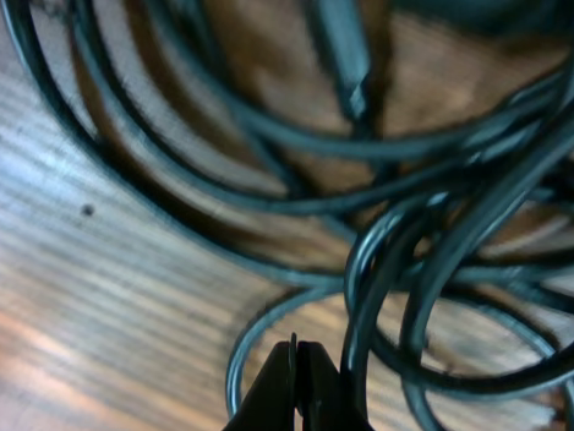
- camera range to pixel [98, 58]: 10 centimetres
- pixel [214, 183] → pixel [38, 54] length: 6 centimetres
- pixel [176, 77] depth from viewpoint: 10 centimetres
